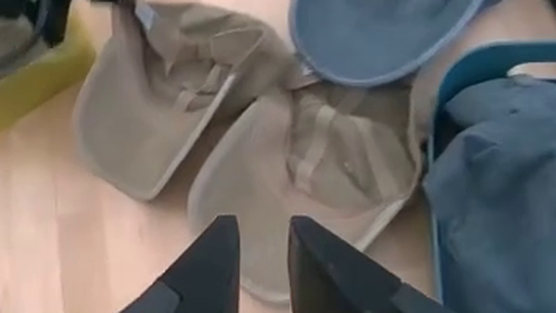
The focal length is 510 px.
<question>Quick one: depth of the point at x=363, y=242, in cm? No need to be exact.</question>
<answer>Roughly 45 centimeters.</answer>
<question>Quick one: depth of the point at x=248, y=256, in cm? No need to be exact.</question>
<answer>Roughly 46 centimeters.</answer>
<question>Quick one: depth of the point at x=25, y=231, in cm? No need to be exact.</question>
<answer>Roughly 48 centimeters.</answer>
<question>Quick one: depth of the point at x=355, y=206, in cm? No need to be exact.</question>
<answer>Roughly 48 centimeters.</answer>
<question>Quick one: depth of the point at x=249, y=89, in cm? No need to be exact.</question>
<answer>Roughly 48 centimeters.</answer>
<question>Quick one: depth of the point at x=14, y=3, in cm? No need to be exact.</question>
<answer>Roughly 38 centimeters.</answer>
